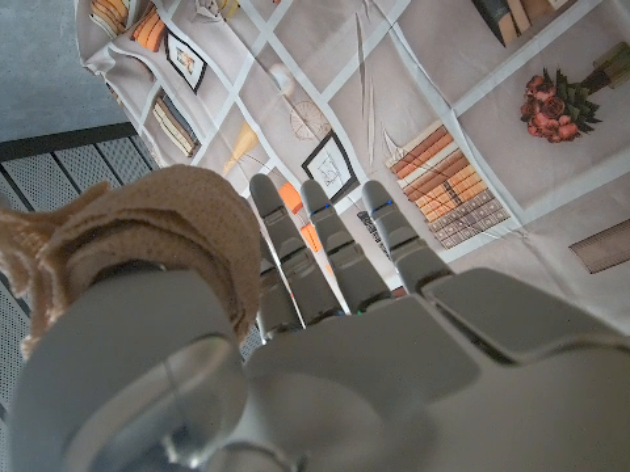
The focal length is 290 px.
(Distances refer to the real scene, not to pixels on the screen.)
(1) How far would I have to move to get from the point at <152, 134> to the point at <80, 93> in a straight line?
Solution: Close to 73.9cm.
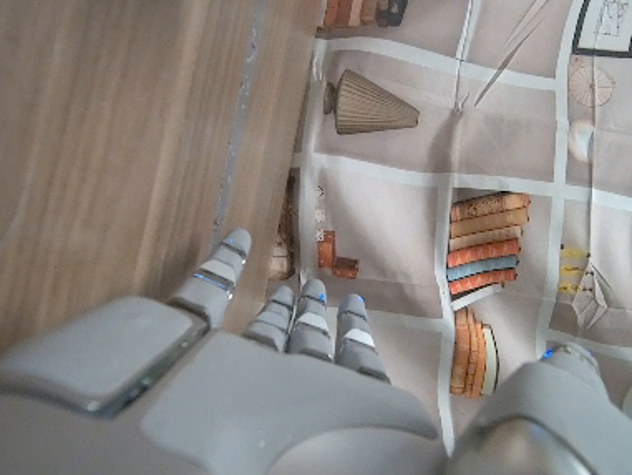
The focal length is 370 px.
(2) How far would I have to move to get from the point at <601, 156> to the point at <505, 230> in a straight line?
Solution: Close to 16.5cm.
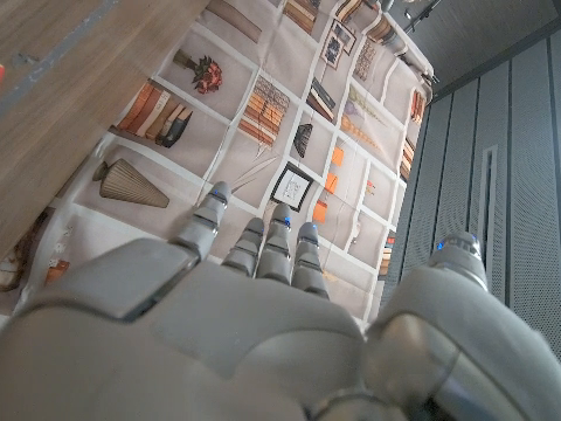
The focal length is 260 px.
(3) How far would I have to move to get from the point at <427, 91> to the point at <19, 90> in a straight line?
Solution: Close to 128.2cm.
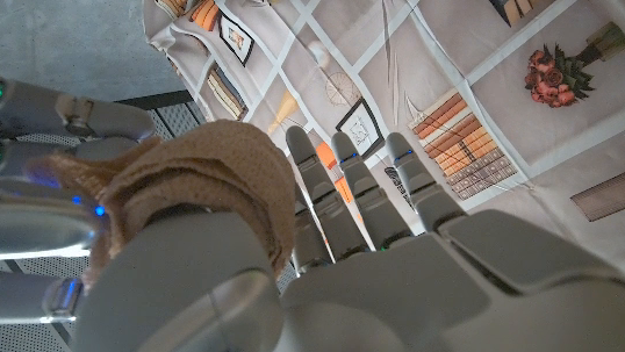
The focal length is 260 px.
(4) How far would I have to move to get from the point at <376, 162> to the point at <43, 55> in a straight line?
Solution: Close to 121.5cm.
